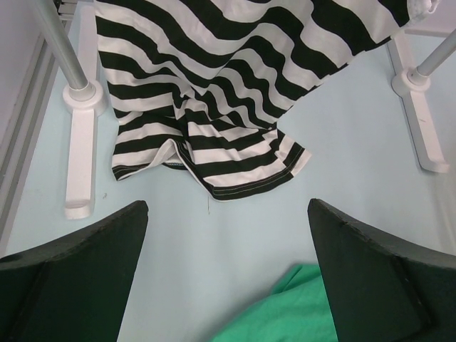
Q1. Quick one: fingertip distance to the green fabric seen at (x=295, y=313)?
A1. The fingertips are 21.8 cm from the green fabric.

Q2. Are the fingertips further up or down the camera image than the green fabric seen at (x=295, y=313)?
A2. In the camera image, the fingertips appear further up.

